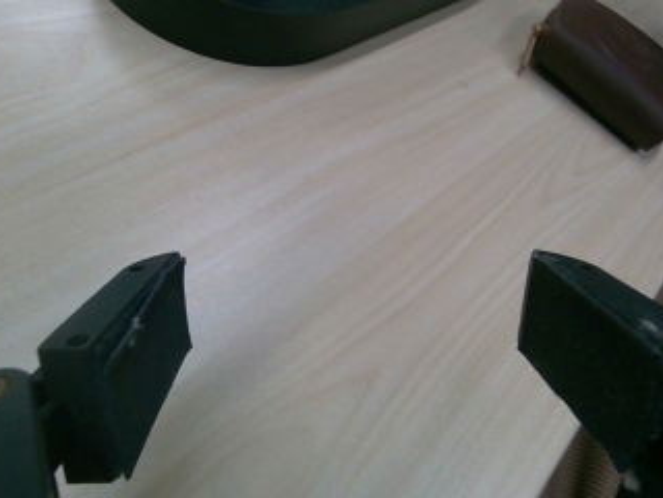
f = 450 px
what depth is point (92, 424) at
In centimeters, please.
6.4 cm
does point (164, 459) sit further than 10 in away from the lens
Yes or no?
no
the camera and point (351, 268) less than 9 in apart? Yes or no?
yes
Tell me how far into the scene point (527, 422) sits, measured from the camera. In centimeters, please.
17.6 cm
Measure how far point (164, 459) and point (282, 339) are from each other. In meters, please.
0.052 m
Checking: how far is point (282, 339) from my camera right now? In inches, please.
6.2 in
